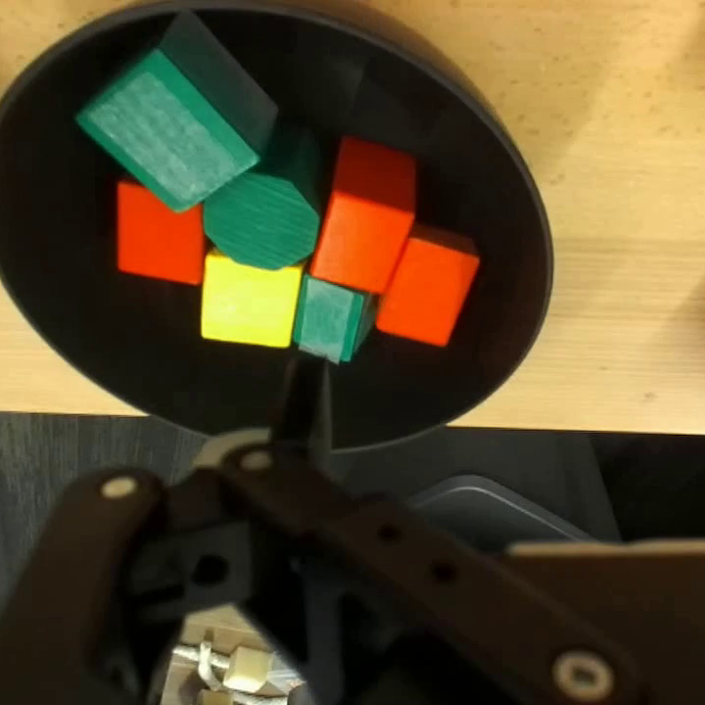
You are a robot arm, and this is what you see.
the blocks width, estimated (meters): 0.034
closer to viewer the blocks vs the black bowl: black bowl
